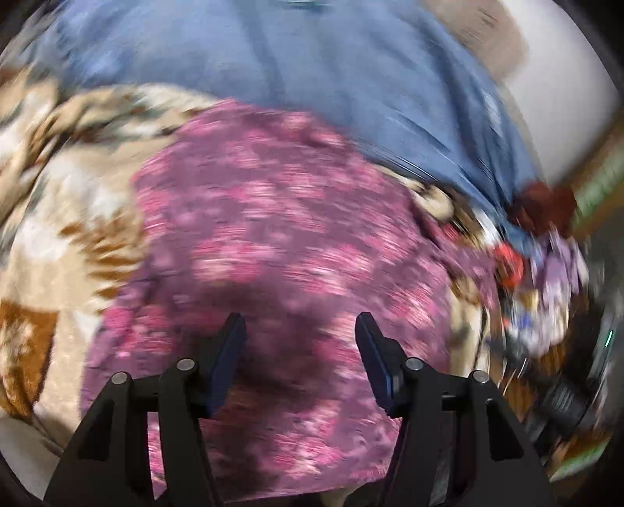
> Let me know the depth of the spot located at 312,78. [millimetres] Reply in plain English.
Close to 342 millimetres.
> Which is more close to camera, the surface at 289,434 or the surface at 362,418? Reply in plain English.
It looks like the surface at 289,434 is nearer.
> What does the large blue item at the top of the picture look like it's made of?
Denim or a similar fabric
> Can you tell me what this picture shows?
A robot's or hand-held gripper's two black fingers are over a purple floral garment lying on a beige patterned blanket, with a blue garment behind it and a jumble of colorful items to the right.
> The spot located at 312,78 to the surface at 360,369, how far? [millimetres] Reply in plain English.
approx 447 millimetres
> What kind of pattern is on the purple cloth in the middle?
It has a print of pink flowers scattered over it.
> Range to the surface at 343,75? [millimetres] Reply in plain English.
Around 342 millimetres.
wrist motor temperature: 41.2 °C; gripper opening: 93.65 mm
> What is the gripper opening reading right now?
93.65 mm
